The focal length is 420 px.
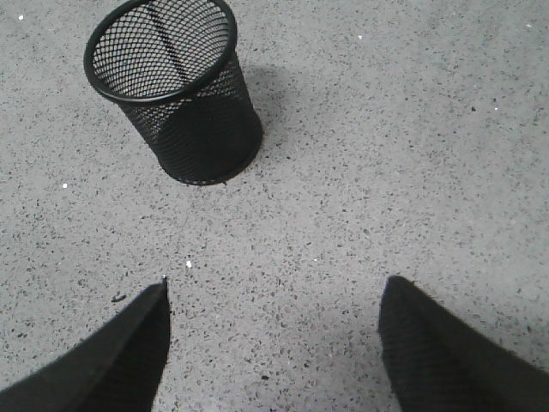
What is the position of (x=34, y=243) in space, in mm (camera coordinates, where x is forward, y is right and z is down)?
(298, -171, 32)

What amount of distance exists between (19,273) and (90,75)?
151 mm

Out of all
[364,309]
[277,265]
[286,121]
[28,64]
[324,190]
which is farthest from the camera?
[28,64]

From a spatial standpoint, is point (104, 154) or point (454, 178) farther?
point (104, 154)

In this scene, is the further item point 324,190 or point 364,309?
point 324,190

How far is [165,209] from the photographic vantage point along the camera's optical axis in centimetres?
29.6

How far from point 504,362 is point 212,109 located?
7.94 inches

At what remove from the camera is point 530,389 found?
0.209ft

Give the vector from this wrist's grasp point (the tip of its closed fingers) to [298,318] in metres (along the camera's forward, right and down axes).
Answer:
(0.130, 0.012, 0.040)

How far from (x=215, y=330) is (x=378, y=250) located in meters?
0.11

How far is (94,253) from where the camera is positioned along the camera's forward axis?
0.941 feet

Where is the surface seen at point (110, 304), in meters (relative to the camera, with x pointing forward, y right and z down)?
(0.268, -0.106, 0.068)

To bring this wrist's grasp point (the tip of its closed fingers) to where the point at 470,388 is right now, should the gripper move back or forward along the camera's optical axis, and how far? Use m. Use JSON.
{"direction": "back", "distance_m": 0.050}

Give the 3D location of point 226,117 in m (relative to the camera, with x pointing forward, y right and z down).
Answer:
(0.257, -0.032, -0.049)

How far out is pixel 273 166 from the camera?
11.78 inches

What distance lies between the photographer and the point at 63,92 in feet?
1.20

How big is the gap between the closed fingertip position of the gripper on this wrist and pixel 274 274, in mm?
146

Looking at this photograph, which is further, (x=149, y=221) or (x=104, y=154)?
(x=104, y=154)

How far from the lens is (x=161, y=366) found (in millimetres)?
102

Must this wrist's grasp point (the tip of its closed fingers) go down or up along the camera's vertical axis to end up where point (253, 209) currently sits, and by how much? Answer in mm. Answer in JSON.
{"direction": "up", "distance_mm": 23}

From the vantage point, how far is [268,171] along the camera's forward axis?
298 mm

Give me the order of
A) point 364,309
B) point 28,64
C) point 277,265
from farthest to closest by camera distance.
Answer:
point 28,64 → point 277,265 → point 364,309

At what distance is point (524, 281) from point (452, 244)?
42mm

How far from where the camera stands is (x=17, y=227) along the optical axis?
0.31m

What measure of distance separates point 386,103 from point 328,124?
4.5 cm

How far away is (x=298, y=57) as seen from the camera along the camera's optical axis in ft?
1.14

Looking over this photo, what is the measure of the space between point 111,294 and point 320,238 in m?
0.14
